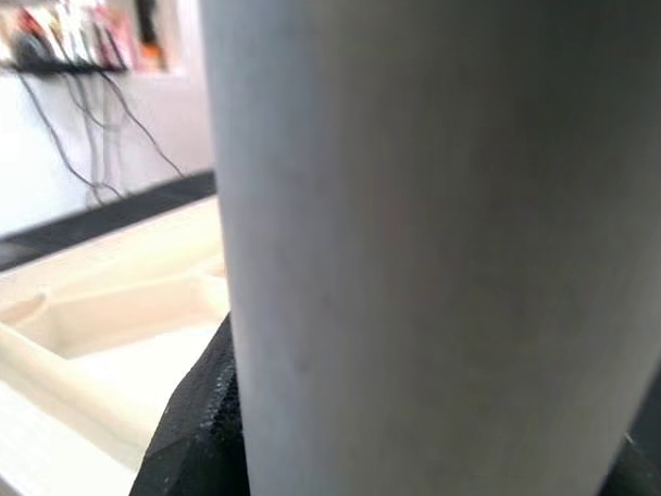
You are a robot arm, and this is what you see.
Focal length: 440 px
The distance between the lens and the leg at (418, 238) is 4 cm.
The distance between the lens and point (327, 406) is 5 cm.
The distance between the lens and point (388, 368) is 5 cm.
The distance between the lens and point (471, 161) is 4 cm.
The distance between the lens and point (257, 190) is 5 cm.
The distance between the lens and point (475, 252) is 4 cm.
The actual distance between the leg at (418, 238) and point (257, 190) is close to 2 cm.
The Euclidean distance from point (475, 252) to point (471, 161) measures 1 cm.
